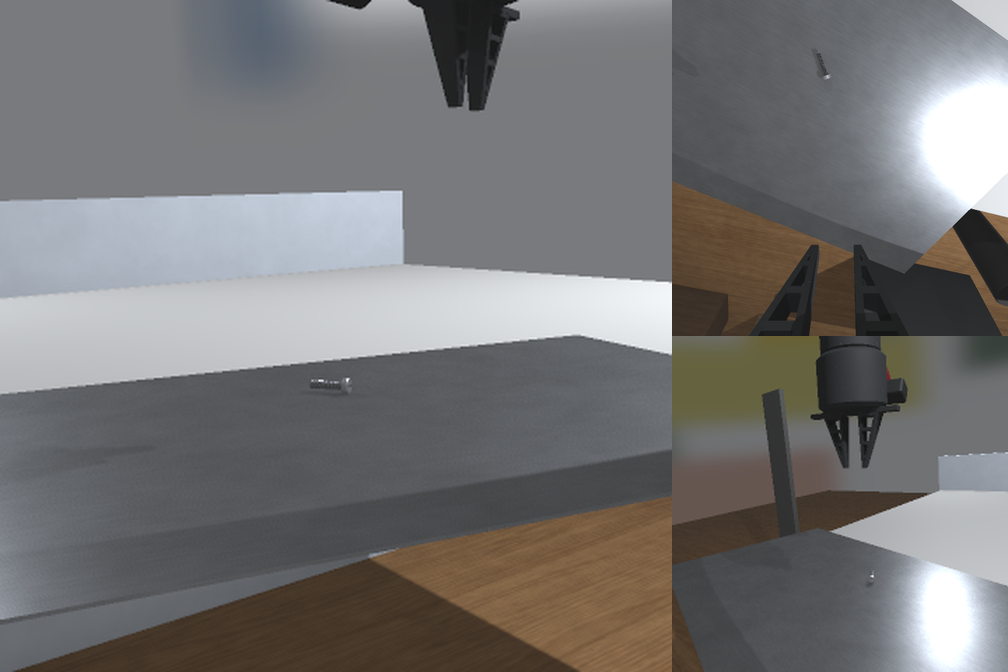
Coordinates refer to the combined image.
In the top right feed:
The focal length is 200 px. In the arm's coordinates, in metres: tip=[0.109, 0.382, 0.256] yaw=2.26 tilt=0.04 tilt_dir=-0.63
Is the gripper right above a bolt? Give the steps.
Bolt: at (822, 67)
Going straight down, the gripper lands at: (847, 141)
Error right in the picture ≈ -0.029 m
Error up in the picture ≈ 0.098 m
Picture right, in the arm's axes = (cos(yaw), sin(yaw)) = (cos(2.26), sin(2.26)) = (-0.636, 0.772)
Picture up, in the arm's axes = (-sin(yaw), cos(yaw)) = (-0.772, -0.636)
Move = error right * picture right + error up * picture up = -0.029 * (-0.636, 0.772) + 0.098 * (-0.772, -0.636) = (-0.057, -0.085) m
New position = tip + move = (0.109, 0.382) + (-0.057, -0.085) = (0.052, 0.297) m
Distance to move = sqrt((-0.057)^2 + (-0.085)^2) = 0.102 m
Lined up (within 0.02 m)? 0.102 >= 0.02, so no
